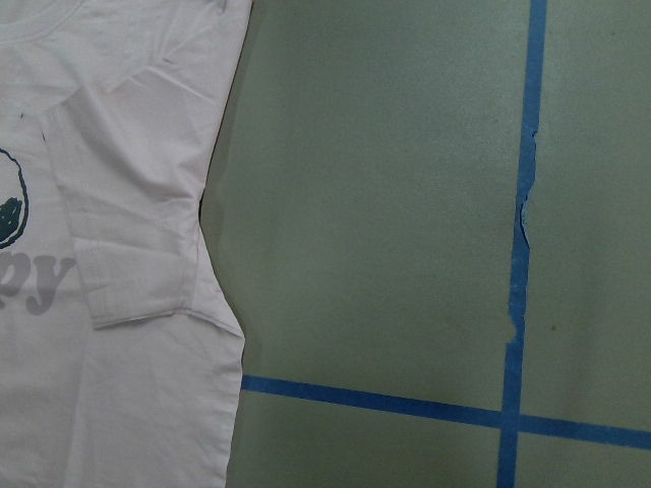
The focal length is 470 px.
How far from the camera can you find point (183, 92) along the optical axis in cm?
34.5

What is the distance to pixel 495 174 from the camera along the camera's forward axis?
0.970 ft

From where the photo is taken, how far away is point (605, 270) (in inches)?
10.88

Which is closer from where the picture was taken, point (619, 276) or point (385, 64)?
point (619, 276)

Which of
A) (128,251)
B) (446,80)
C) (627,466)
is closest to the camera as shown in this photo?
(627,466)

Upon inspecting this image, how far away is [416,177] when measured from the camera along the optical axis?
1.000ft

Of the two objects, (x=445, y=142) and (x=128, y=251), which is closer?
(x=445, y=142)

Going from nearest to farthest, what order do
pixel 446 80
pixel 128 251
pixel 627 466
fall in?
pixel 627 466 < pixel 446 80 < pixel 128 251

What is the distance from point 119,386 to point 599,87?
1.212 feet

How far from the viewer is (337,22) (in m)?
0.330

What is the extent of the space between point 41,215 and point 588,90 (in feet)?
1.277

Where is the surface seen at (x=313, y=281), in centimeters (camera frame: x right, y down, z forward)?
(-0.9, 2.5, 30.9)

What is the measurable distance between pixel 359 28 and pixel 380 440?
27.3 centimetres

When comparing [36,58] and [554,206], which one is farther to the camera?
[36,58]

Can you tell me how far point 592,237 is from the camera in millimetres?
280

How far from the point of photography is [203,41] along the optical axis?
0.348 meters

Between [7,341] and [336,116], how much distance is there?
28.9 centimetres

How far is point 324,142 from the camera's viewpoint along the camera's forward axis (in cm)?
32.0

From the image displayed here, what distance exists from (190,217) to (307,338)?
11.8 centimetres

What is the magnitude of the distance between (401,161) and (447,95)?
2.07 inches

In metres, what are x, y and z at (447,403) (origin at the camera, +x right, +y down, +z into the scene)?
(0.072, 0.097, 0.284)

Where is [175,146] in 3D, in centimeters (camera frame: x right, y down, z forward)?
(-11.0, -6.9, 34.1)

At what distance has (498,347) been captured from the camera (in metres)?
0.282
